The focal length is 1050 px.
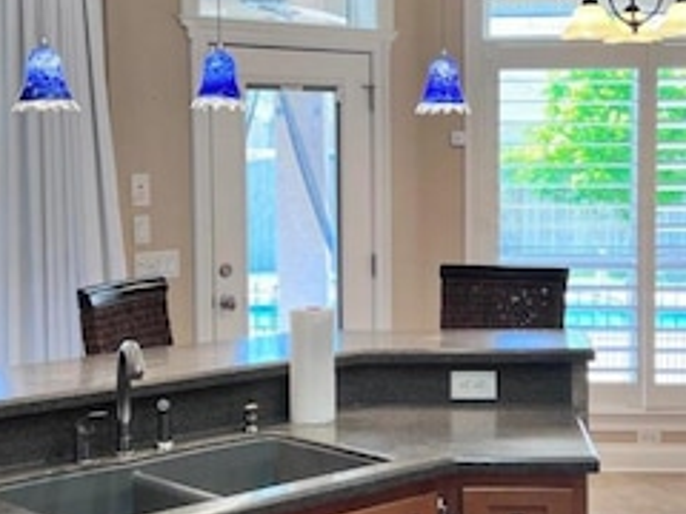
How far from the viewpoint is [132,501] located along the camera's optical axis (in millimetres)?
2745

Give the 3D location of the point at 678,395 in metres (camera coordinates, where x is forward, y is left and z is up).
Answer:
(5.29, -1.70, -0.69)

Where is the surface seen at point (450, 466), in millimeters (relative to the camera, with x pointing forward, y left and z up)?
(2614, -266, -502)

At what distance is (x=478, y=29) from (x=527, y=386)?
2520 mm

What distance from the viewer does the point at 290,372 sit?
9.92 ft

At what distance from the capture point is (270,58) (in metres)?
4.78

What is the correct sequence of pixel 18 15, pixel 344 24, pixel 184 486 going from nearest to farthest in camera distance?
pixel 184 486
pixel 18 15
pixel 344 24

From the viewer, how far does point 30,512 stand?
95.2 inches

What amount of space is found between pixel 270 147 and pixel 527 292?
5.10ft

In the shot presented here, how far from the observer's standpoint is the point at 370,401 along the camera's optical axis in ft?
10.4

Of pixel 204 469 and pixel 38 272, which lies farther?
pixel 38 272

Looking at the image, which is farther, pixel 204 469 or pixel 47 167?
pixel 47 167

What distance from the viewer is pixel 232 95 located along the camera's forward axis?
138 inches

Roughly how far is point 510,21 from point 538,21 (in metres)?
0.15

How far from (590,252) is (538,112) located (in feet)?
2.46

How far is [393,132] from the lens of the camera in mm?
5142

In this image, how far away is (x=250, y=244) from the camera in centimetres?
483

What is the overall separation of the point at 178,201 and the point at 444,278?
125 cm

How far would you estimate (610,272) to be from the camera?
5.24 m

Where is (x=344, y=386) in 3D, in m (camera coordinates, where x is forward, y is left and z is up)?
(3.15, -0.01, -0.37)

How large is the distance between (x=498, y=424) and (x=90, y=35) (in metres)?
2.35

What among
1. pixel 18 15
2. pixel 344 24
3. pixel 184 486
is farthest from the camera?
pixel 344 24

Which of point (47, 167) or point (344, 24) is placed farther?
point (344, 24)
